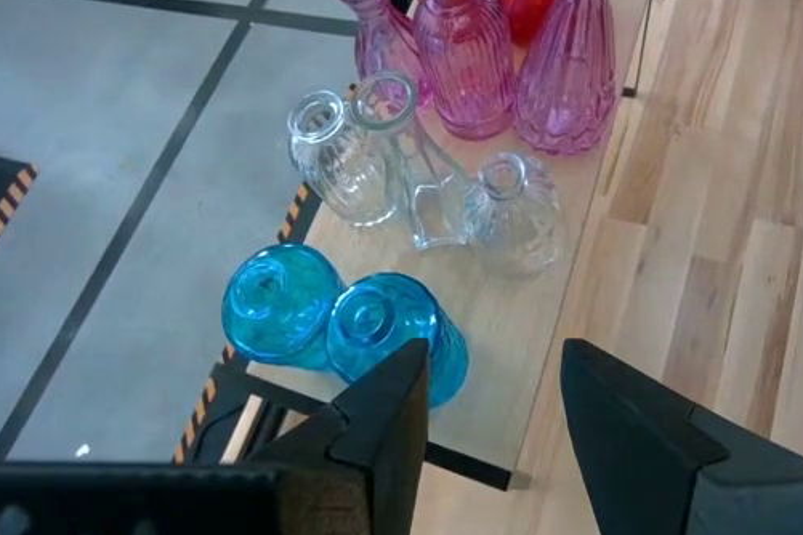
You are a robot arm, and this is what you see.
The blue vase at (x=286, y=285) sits 0.196 metres from the gripper's fingertips.
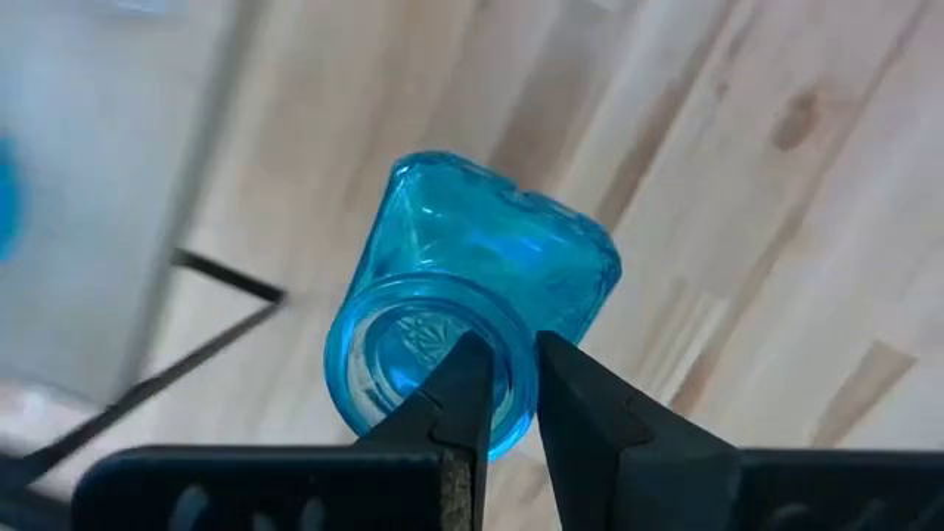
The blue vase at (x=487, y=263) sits 0.023 metres from the gripper's fingertips.
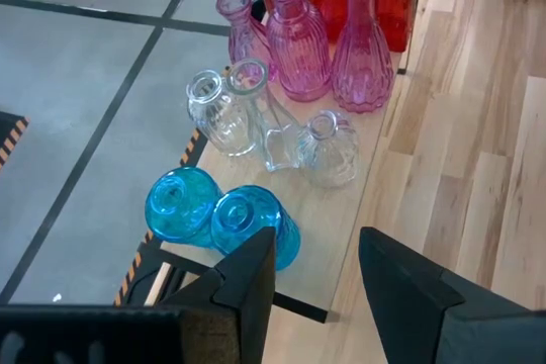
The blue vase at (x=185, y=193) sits 0.196 metres from the gripper's fingertips.
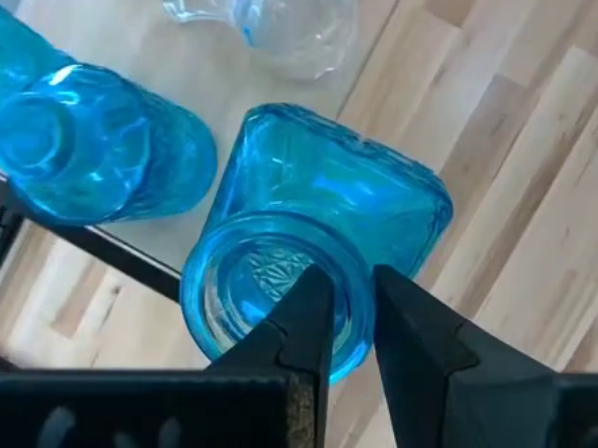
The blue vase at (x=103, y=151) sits 0.107 metres from the gripper's fingertips.
